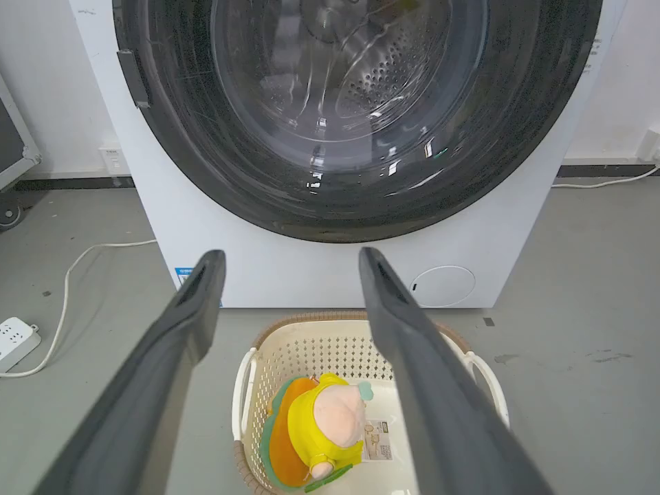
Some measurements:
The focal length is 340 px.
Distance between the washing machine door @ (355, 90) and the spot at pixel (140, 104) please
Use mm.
271
